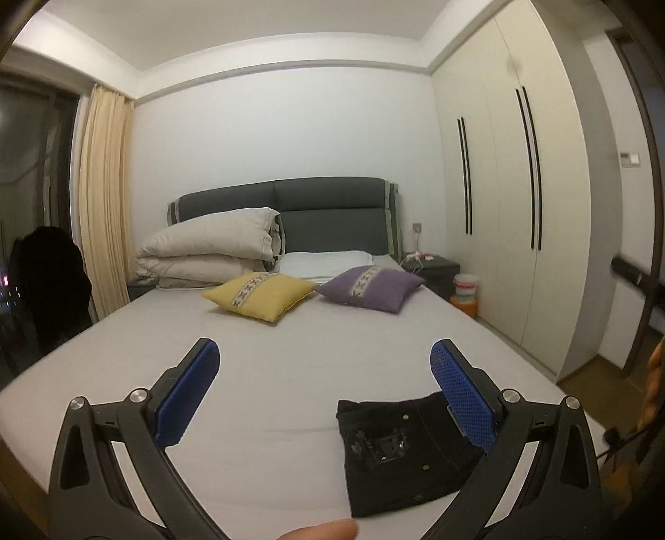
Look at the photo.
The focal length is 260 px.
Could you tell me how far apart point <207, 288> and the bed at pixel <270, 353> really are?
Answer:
96 centimetres
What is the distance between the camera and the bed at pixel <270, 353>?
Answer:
78 centimetres
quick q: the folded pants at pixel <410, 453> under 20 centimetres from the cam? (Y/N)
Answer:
N
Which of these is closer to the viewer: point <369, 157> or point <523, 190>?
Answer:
point <523, 190>
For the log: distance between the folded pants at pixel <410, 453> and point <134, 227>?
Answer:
275 centimetres
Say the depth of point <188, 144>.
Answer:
192 centimetres
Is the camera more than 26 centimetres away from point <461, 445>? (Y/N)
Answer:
Y
